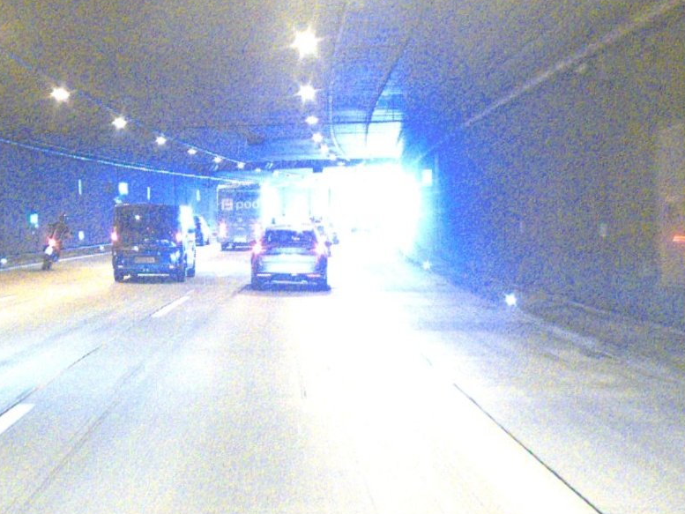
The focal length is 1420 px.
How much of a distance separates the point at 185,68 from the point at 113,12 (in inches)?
372

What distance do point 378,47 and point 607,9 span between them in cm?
1128

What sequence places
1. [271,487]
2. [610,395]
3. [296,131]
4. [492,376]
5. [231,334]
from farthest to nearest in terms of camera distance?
[296,131] > [231,334] > [492,376] > [610,395] > [271,487]

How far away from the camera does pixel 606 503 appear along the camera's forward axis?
808 centimetres

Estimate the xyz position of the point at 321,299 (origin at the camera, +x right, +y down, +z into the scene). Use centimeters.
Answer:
(-44, 82, 2893)

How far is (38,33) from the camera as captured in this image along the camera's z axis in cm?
2684

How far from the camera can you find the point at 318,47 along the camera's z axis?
3097 centimetres

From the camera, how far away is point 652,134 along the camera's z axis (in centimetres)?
2002

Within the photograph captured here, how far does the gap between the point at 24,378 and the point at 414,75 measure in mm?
24949

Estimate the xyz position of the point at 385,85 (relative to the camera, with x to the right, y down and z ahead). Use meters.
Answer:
(1.23, -4.66, 40.75)

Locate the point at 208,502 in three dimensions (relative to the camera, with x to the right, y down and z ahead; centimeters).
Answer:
(-75, 130, 794)

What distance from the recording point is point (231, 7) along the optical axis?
24.6 meters

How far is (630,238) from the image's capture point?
843 inches

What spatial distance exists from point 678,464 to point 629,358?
25.6 ft

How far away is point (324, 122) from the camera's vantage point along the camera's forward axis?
53.3m

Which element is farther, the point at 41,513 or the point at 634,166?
the point at 634,166

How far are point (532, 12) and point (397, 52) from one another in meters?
6.06

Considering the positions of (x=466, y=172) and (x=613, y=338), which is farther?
(x=466, y=172)

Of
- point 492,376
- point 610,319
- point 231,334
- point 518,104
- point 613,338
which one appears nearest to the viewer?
point 492,376

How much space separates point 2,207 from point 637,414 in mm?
42476

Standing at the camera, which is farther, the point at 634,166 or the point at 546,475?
the point at 634,166

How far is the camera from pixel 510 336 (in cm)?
1986

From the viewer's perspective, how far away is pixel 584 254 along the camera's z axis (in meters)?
24.8
